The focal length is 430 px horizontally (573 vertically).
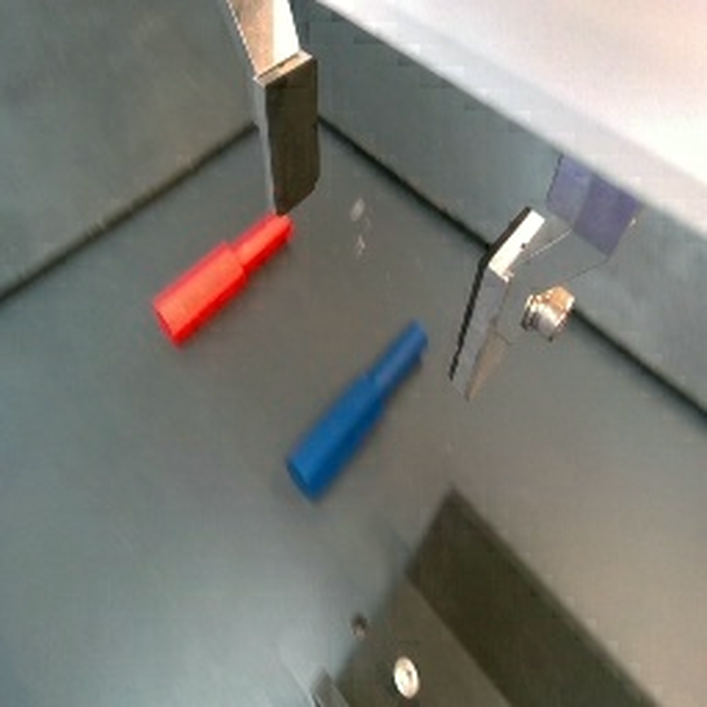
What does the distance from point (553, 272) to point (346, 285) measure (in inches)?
7.92

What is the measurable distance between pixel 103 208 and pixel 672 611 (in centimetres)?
38.6

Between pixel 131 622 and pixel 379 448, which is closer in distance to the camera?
pixel 131 622

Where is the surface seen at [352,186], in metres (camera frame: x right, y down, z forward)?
(0.006, -0.101, 0.344)

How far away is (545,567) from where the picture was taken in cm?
21.4

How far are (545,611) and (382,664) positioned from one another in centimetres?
7.0

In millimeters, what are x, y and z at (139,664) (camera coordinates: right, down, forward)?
(-92, 103, 191)

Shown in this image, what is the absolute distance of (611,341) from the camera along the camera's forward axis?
27.6 centimetres

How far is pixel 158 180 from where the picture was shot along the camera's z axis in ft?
1.077

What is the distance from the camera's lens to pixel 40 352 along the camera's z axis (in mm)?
266

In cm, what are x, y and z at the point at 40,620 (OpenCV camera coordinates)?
(-14.1, 9.2, 19.8)

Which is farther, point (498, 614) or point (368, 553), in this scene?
point (368, 553)

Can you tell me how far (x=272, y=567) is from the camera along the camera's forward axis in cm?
21.1

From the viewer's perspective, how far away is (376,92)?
348mm

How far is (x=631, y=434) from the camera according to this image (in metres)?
0.248

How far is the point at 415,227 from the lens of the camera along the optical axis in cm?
32.3

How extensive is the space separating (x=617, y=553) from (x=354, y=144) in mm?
287

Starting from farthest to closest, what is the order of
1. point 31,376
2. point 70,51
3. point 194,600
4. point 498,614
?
point 70,51
point 31,376
point 194,600
point 498,614

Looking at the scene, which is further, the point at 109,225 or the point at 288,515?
the point at 109,225

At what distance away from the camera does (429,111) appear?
327 mm

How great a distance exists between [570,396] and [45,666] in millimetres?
290

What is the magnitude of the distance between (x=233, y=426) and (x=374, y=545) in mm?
93

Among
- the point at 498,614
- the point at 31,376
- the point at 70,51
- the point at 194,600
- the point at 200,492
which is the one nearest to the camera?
the point at 498,614
